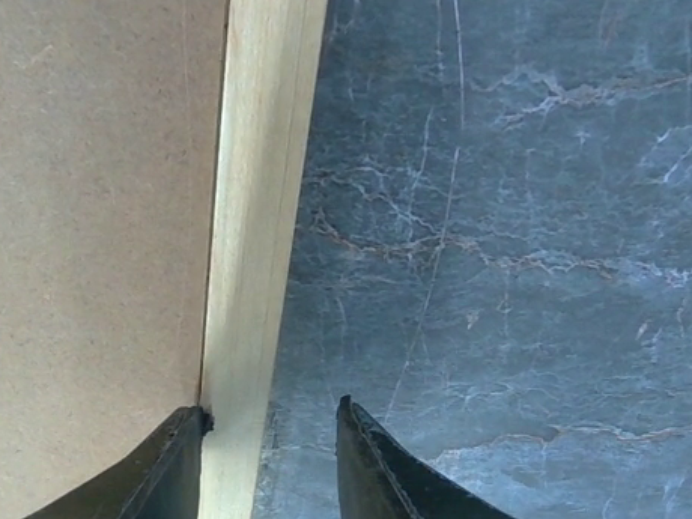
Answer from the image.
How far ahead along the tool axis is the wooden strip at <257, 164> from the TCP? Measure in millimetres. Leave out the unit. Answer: 23
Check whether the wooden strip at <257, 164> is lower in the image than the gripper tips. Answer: no
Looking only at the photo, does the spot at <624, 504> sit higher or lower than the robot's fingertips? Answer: lower
